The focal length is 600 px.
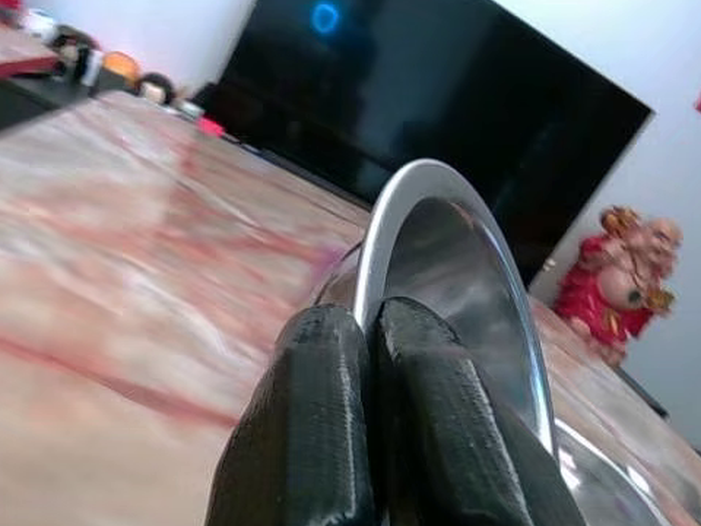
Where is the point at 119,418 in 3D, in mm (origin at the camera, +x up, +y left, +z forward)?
(-70, 104, 258)

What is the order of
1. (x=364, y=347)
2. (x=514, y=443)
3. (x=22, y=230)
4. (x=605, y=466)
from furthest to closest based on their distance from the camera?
1. (x=605, y=466)
2. (x=22, y=230)
3. (x=364, y=347)
4. (x=514, y=443)

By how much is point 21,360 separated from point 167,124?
0.641 meters

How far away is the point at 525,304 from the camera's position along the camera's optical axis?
191 mm

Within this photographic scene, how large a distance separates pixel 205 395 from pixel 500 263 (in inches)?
7.40

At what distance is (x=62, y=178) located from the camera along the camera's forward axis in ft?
1.534

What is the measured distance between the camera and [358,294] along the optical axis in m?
0.096

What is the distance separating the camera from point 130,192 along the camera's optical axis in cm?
52.3

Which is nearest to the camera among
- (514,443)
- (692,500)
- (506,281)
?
(514,443)

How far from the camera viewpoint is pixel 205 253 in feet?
1.583

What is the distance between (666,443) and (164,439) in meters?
0.653

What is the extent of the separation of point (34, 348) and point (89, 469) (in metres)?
0.077

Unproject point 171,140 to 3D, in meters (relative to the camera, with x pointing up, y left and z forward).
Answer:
(0.160, 0.235, 0.772)

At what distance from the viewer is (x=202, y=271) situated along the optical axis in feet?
1.476

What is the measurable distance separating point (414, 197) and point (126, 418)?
0.631ft

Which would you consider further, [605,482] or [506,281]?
[605,482]

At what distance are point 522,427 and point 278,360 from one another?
0.095 feet

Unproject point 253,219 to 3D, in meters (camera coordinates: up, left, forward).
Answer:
(0.046, 0.105, 0.640)

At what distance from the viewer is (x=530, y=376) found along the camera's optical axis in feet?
0.613

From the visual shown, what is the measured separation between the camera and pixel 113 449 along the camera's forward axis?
0.788ft

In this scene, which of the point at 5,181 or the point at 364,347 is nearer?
the point at 364,347

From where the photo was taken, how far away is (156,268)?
1.357 ft

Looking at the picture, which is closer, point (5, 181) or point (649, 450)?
point (5, 181)
